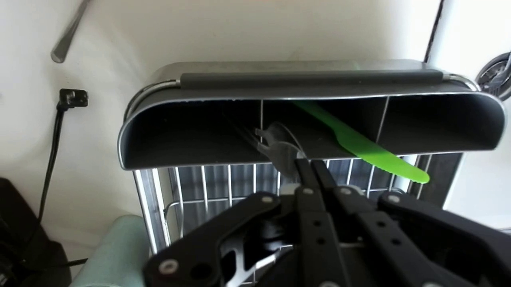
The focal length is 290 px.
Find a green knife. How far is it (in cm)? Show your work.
Location: (367, 151)
Edges: (294, 103), (421, 183)
Apparent size = sqrt((421 - 294)^2 + (183 - 103)^2) = 150 px
Physical size: about 12.5 cm
Distance = focal length * physical size / apparent size = 290 * 12.5 / 150 = 24.2 cm
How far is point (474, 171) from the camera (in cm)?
45.6
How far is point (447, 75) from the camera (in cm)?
24.4
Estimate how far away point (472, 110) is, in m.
0.25
